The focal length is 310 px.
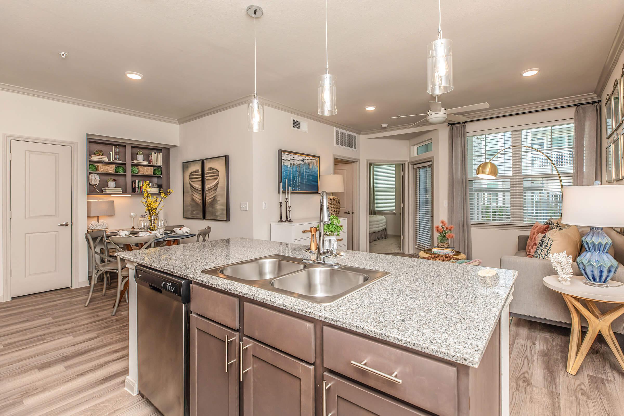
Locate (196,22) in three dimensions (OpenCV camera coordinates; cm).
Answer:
(-93, -150, 247)

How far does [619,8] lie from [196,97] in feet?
14.2

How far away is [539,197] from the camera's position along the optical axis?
15.2ft

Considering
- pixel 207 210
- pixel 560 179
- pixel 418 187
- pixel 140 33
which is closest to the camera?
pixel 140 33

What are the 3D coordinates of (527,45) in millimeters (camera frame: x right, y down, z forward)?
(2022, -1524, 2867)

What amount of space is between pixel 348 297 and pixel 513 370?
190cm

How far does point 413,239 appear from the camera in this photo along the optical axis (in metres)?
6.61

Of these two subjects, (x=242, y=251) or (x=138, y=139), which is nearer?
(x=242, y=251)

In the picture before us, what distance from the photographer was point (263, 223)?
4387mm

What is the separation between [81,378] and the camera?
2.15 meters

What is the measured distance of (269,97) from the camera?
167 inches

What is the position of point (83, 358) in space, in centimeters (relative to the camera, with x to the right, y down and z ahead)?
(-180, 119, 241)

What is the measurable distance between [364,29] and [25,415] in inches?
139

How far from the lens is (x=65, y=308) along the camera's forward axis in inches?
137

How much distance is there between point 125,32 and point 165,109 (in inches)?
86.8

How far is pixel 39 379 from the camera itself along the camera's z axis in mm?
2141

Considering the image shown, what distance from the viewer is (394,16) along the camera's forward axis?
7.91 feet

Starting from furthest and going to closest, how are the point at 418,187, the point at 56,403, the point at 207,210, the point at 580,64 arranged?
the point at 418,187 > the point at 207,210 > the point at 580,64 > the point at 56,403

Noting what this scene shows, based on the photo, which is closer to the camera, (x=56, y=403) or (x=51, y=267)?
(x=56, y=403)

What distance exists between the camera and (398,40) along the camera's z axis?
276 centimetres

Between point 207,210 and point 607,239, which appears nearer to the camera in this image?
point 607,239

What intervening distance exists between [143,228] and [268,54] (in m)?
2.89

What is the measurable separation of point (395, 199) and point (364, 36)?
22.9 ft
